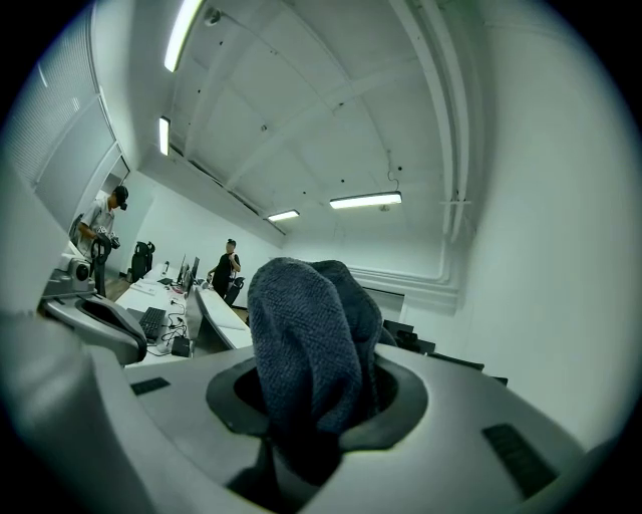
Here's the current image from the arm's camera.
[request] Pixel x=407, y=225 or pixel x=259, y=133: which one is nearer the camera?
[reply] Pixel x=259, y=133
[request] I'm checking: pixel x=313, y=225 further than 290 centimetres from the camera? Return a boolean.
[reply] True
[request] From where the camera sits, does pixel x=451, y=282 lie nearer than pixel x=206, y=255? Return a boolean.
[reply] True
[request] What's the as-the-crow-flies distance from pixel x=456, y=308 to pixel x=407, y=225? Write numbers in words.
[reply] One hundred ninety centimetres
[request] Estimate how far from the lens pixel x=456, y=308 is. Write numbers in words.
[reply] Two hundred four centimetres
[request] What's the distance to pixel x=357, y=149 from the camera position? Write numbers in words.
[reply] One hundred ninety-seven centimetres
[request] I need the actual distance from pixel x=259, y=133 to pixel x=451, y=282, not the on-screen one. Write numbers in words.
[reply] Four hundred nineteen centimetres
